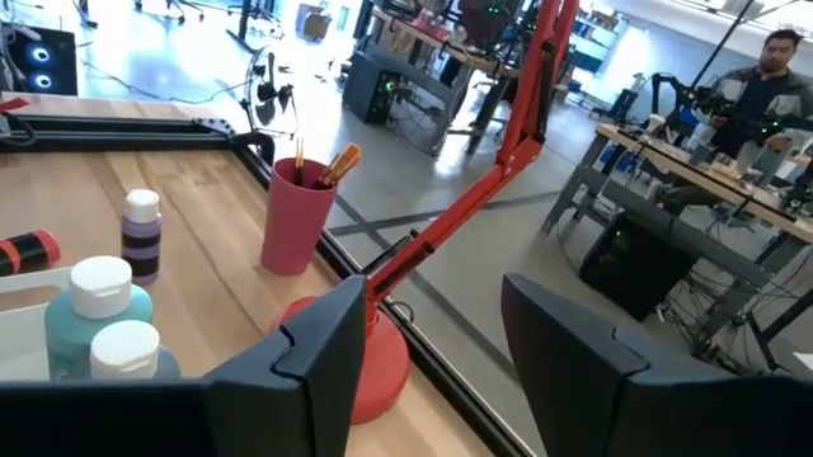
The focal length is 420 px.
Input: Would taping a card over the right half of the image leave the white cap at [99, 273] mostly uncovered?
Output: yes
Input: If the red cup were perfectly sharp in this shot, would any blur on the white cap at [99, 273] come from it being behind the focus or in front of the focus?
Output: in front of the focus
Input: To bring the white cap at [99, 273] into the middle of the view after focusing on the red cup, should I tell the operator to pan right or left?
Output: left
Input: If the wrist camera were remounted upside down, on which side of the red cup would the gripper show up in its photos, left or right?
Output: left
